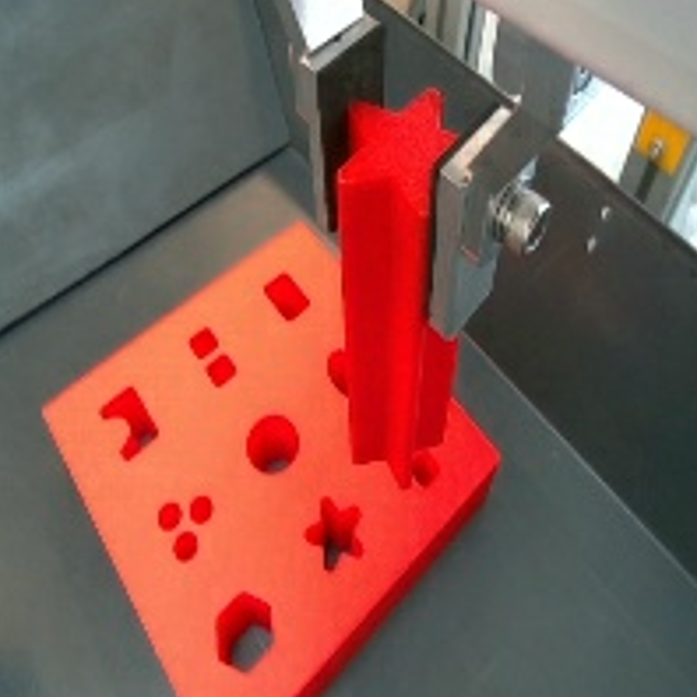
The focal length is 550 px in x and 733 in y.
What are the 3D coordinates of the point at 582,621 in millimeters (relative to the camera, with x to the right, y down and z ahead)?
(164, 143, 373)

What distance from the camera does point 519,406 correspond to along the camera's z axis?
45.3 centimetres

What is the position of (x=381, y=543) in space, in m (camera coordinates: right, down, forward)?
(0.021, 0.093, 0.347)

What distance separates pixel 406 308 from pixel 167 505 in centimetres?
27.1

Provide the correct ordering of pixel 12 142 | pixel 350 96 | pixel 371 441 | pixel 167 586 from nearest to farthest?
1. pixel 350 96
2. pixel 371 441
3. pixel 167 586
4. pixel 12 142

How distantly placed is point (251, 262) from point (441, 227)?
1.169 feet

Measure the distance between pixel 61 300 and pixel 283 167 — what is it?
23.4 cm

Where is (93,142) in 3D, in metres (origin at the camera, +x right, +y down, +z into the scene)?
(-0.226, -0.137, 0.496)

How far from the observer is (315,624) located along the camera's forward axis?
1.061 ft

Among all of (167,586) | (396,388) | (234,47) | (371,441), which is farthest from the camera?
(234,47)

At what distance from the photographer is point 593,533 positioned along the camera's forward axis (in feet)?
1.322

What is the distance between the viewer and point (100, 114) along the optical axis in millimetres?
496

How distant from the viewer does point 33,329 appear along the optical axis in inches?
18.93

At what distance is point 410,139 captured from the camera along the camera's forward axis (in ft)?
0.421

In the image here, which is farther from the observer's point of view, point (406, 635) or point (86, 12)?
point (86, 12)

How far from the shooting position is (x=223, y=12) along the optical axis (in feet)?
1.791

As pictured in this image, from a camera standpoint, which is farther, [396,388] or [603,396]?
[603,396]

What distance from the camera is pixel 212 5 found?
0.540 m

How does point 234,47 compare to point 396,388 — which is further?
point 234,47

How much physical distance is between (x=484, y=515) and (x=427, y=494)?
0.070 m

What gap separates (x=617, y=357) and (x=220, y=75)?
1.368 feet

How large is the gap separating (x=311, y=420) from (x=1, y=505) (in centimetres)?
23.3

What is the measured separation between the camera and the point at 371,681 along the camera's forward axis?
354 millimetres
